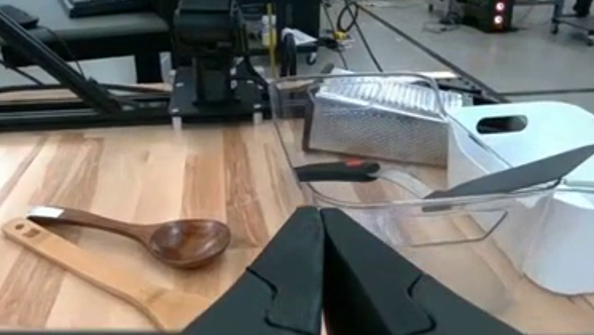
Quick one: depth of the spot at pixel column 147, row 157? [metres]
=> About 0.603 m from the camera.
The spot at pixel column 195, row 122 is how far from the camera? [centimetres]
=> It's roughly 68.9 cm from the lens.
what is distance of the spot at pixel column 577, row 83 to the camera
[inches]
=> About 137.8 in from the camera.
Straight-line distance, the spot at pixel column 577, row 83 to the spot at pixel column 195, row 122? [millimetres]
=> Approximately 3486 mm.
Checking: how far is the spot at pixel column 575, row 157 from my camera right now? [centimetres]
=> Roughly 33.4 cm.
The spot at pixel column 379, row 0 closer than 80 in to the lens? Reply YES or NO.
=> NO.
